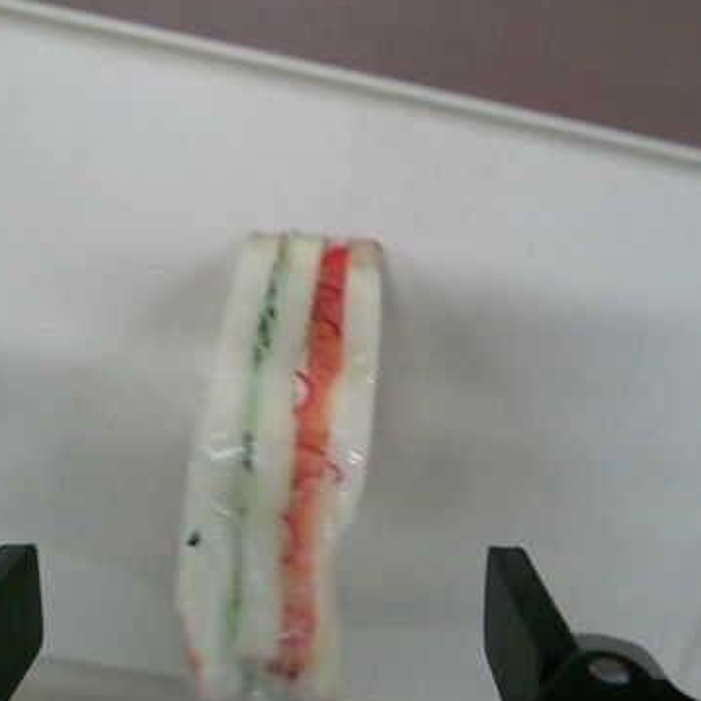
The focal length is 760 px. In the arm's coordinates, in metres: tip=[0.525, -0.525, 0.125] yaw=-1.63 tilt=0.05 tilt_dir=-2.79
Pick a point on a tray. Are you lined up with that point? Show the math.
Tray: pixel (28, 192)
Where the gripper would land: (279, 447)
Gap right in the image ≈ -0.087 m
Gap up in the image ≈ 0.073 m
Image right, in the arm's axes = (cos(yaw), sin(yaw)) = (cos(-1.63), sin(-1.63)) = (-0.059, -0.998)
Image up, in the arm's axes = (-sin(yaw), cos(yaw)) = (0.998, -0.059)
Move = gap right × image right + gap up × image up = -0.087 × (-0.059, -0.998) + 0.073 × (0.998, -0.059) = (0.078, 0.083) m
Target = tip + move = (0.525, -0.525) + (0.078, 0.083) = (0.603, -0.442) m
Length of the move = √(0.078² + 0.083²) = 0.114 m
Lined up (within 0.02 m)? 0.114 ≥ 0.02, so no
